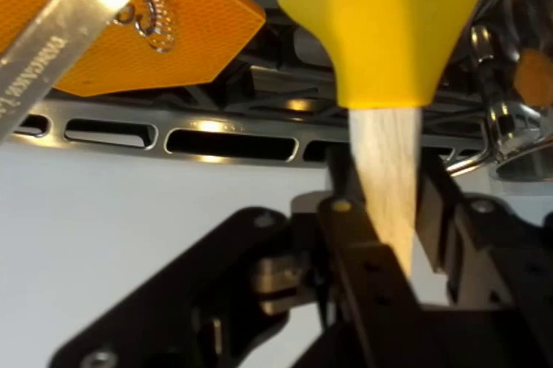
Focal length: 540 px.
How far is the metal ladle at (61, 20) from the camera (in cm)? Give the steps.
Real size ≈ 1.7 cm
Endpoints: (45, 6), (90, 45)
Size in pixels = sqrt((90 - 45)^2 + (45 - 6)^2) = 60 px
Distance = focal length * real size / size in pixels = 540 * 1.7 / 60 = 15.3 cm
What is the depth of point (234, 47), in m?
0.343
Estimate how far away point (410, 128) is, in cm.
15.0
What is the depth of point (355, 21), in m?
0.145
